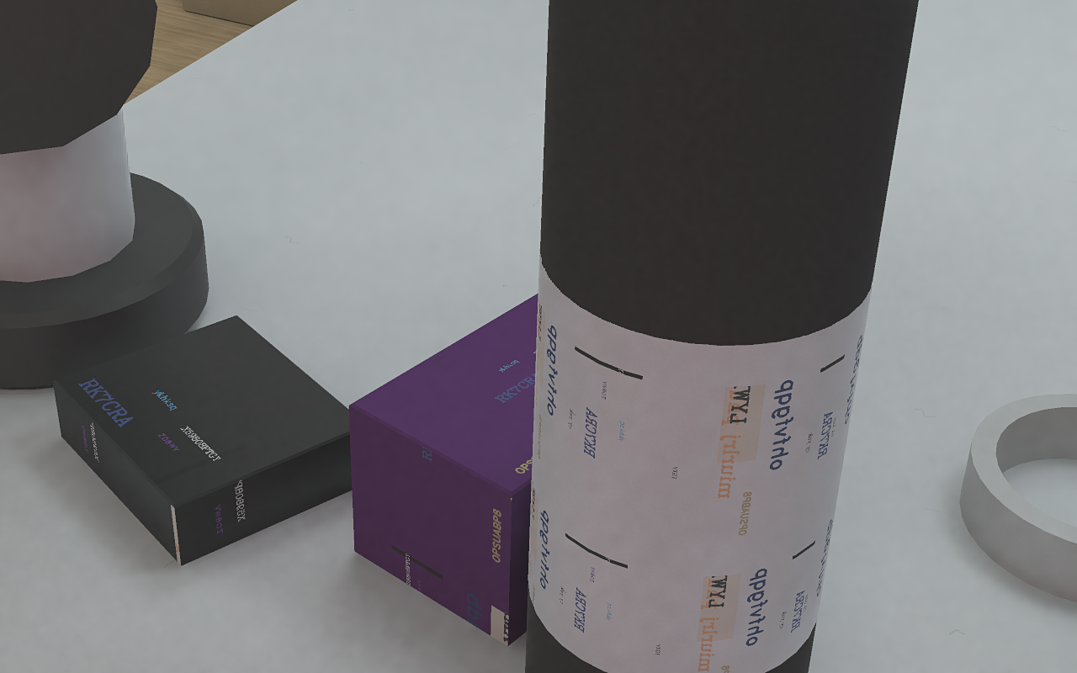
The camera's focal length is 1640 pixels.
Checking: how far is the box at 208,436 from my camera right now (millimetres)? Roughly is fine. Digits only. 574
Would you say the spot at 890,618 lies more than 890 mm from where the camera is? no
At what distance from the camera does the spot at 100,414 appear (millimetres)? Roughly is fine. Digits only. 583
Along the viewing direction, how far away is the spot at 978,65 (millimetres)? Roughly is fine. Digits only. 939
Calculate the distance from the spot at 359,332 to the spot at 100,414. In millimetres, please. Roughly is fine. Digits only. 132
From where this photo was taken, how far away is the spot at 1059,303 (millimetres)? Roughly is fine. Digits only. 719
Compared with the spot at 359,332, is the spot at 108,580 closer to the camera? yes
What distance separates the spot at 77,162 from the camera (millimetres)? Roughly is fine. Digits only. 627
